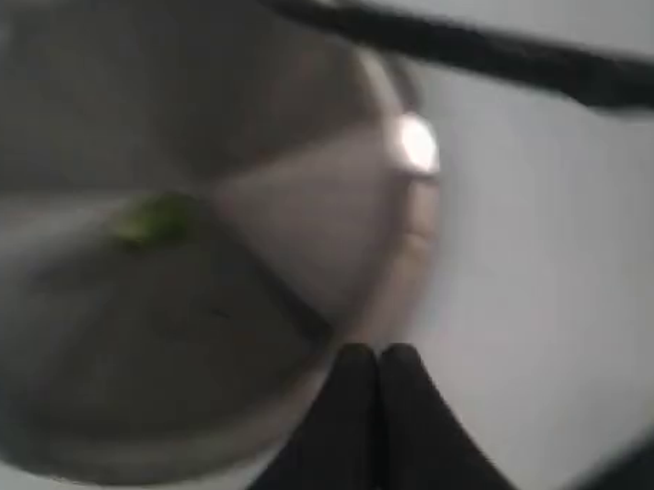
Estimate the distance between the camera and the surface at (410, 225). No need to be exact. About 386 mm from the camera.
What depth does the camera see the surface at (616, 39) at? No need to be exact. Maybe 500 mm.
Could you estimate how much farther the surface at (511, 162) is from the camera than the surface at (262, 183)? No need to be exact. The surface at (511, 162) is farther by 85 mm.
Can you tell how far the surface at (262, 237) is from the camera? No need to be exact. 344 mm, roughly.
